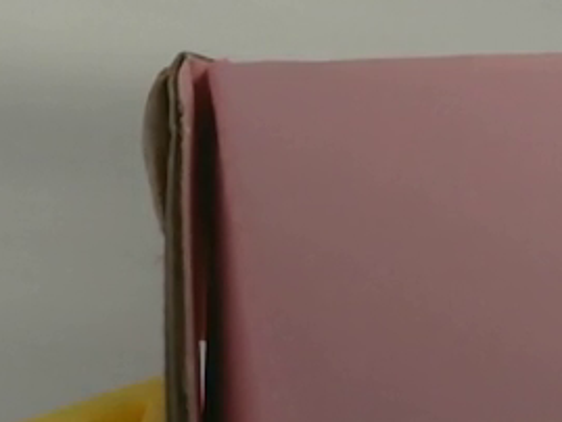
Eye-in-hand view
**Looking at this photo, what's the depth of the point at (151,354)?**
11.6 inches

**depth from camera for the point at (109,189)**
13.0 inches

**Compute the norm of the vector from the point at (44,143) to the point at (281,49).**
5.4 inches

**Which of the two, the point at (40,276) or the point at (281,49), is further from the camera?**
The point at (281,49)

